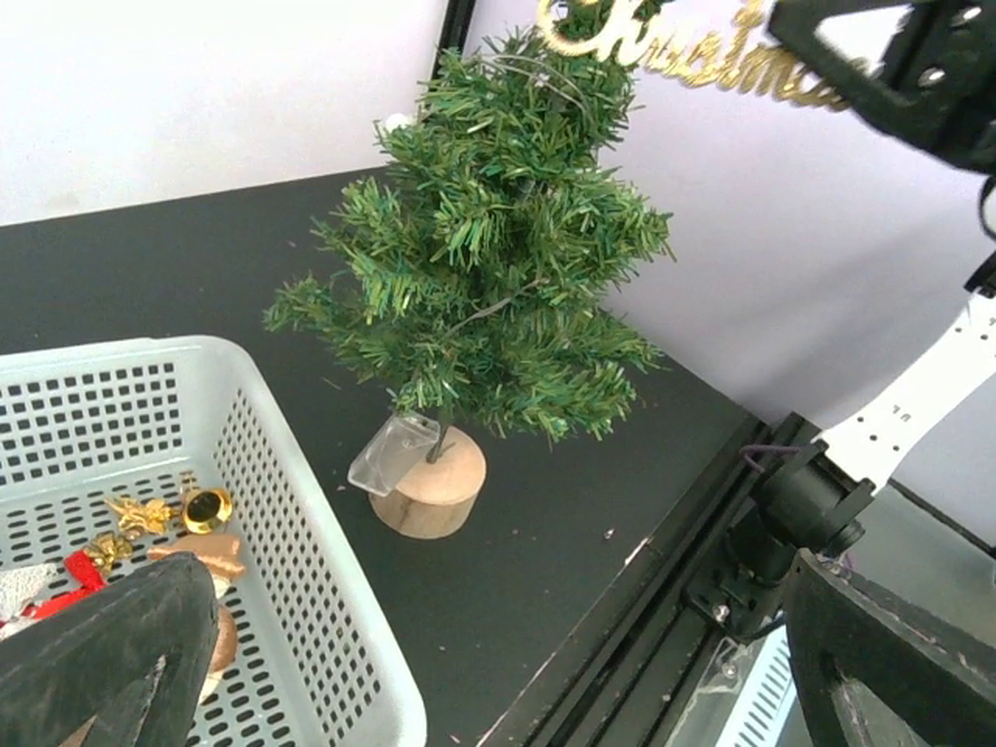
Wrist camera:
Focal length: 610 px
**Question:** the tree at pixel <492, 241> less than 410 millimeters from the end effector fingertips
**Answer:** yes

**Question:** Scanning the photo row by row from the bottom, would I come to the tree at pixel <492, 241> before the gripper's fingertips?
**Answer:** no

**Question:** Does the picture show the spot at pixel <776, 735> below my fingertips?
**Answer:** yes

